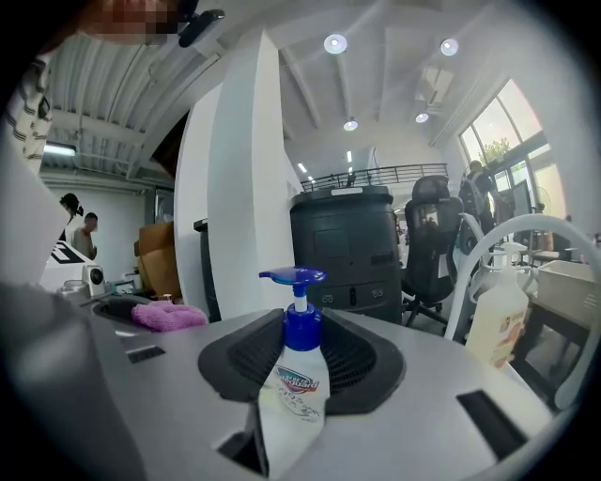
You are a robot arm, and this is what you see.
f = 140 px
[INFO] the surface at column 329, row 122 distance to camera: 447.6 centimetres
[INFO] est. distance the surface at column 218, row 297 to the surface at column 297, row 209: 47.4 centimetres
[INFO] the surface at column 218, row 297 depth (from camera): 43.3 centimetres
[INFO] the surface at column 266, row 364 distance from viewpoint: 8.0 centimetres
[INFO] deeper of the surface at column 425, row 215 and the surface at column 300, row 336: The surface at column 425, row 215
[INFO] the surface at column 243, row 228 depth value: 37.6 centimetres
